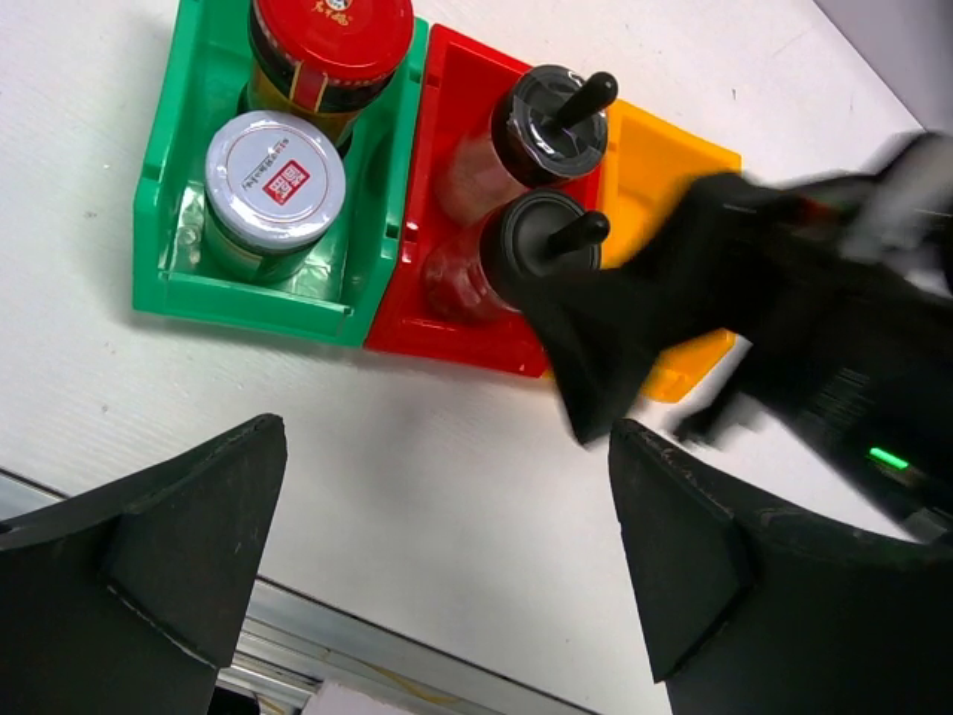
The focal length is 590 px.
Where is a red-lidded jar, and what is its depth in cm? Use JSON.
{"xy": [329, 55], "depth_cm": 23.1}
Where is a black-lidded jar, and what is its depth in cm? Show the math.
Position in the image: (524, 149)
Opposite edges: (495, 111), (565, 181)
Span in pixels = sqrt((565 - 495)**2 + (181 - 111)**2) = 99 px
True span ~ 5.2 cm
Depth = focal length * true span / span in pixels = 590 * 5.2 / 99 = 31.0 cm
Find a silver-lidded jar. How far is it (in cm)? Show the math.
Position in the image: (276, 185)
Opposite edges: (205, 195), (342, 198)
Span in pixels = sqrt((342 - 205)**2 + (198 - 195)**2) = 137 px
True span ~ 5.9 cm
Depth = focal length * true span / span in pixels = 590 * 5.9 / 137 = 25.4 cm
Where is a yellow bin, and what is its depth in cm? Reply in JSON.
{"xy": [652, 157], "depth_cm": 40.8}
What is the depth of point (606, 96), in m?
0.276
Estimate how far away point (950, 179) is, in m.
0.168
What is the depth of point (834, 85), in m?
0.594
